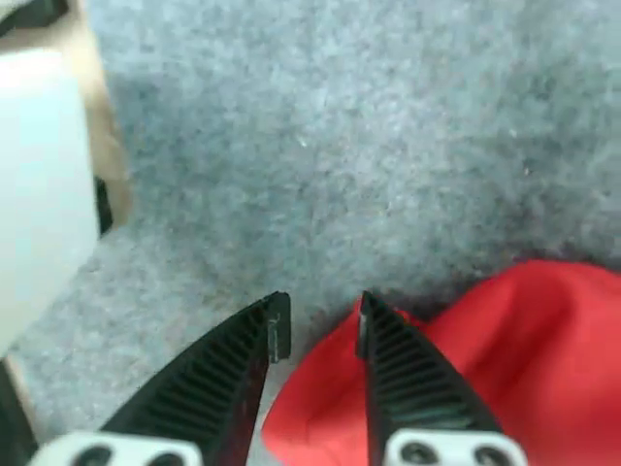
Measured from the camera, pixel (359, 287) is 13.1 cm away.
The range from the camera to pixel (382, 302) is 12.3 cm.
Of pixel (299, 187) and pixel (87, 370), the one in front from the camera's view is pixel (299, 187).
The z-distance from the camera to pixel (571, 234) is 12.0 cm.
Looking through the camera, pixel (339, 320) is about 13.7 cm away.
The image puts pixel (534, 40) at a depth of 9.8 cm.
